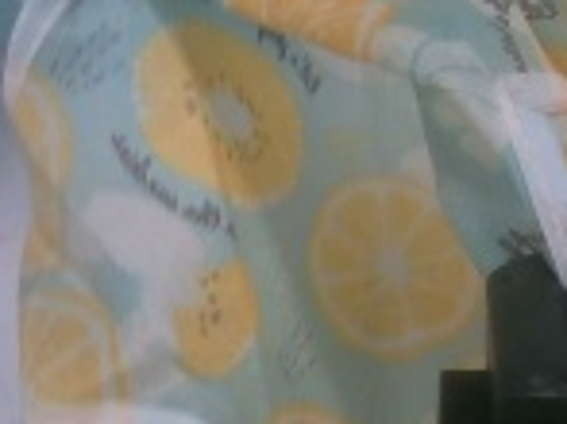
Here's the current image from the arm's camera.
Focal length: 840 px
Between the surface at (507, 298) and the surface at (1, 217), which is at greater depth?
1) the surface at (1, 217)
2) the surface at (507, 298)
1
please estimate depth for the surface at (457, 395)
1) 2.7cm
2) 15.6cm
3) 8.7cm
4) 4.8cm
3
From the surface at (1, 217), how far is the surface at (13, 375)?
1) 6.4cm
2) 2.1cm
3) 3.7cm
1
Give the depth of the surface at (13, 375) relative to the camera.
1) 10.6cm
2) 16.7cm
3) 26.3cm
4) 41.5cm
3
